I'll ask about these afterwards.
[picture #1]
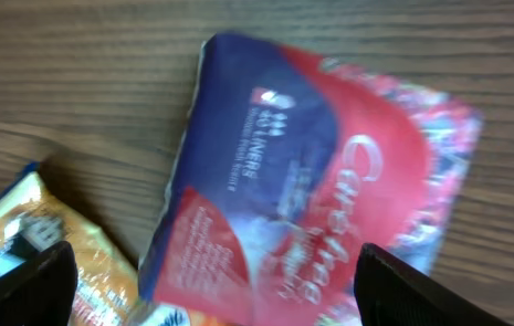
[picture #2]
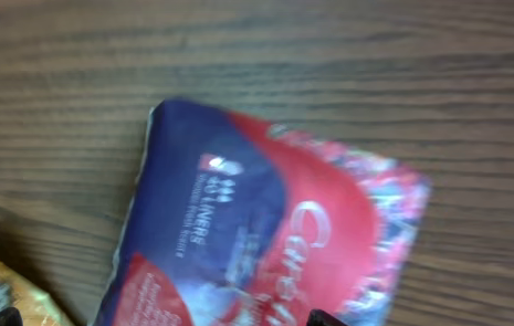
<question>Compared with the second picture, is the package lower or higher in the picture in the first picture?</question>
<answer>higher</answer>
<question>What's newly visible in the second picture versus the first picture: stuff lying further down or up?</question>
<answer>up</answer>
